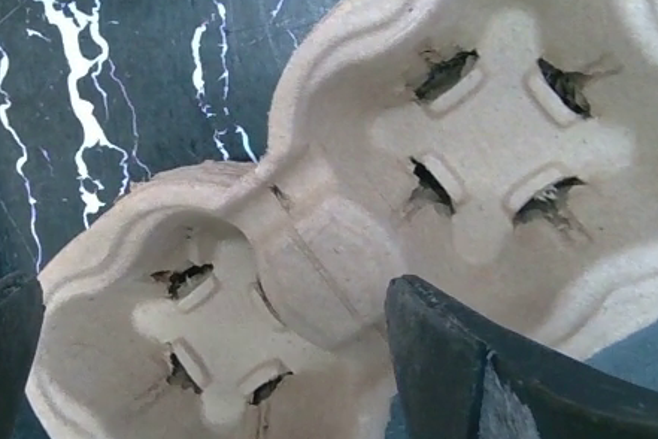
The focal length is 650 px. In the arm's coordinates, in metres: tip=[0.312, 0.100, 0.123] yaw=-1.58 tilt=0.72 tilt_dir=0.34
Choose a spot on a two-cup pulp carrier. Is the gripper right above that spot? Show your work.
Two-cup pulp carrier: at (443, 205)
Spot straight below the gripper: (247, 250)
Error right in the picture ≈ 0.053 m
Error up in the picture ≈ 0.008 m
Picture right, in the arm's axes = (cos(yaw), sin(yaw)) = (cos(-1.58), sin(-1.58)) = (-0.009, -1.000)
Picture up, in the arm's axes = (-sin(yaw), cos(yaw)) = (1.000, -0.009)
Move = error right × picture right + error up × picture up = 0.053 × (-0.009, -1.000) + 0.008 × (1.000, -0.009) = (0.008, -0.053) m
Goal = tip + move = (0.312, 0.100) + (0.008, -0.053) = (0.320, 0.047) m
Distance to move = √(0.008² + (-0.053)²) = 0.054 m
Lined up (within 0.02 m)? 0.054 ≥ 0.02, so no
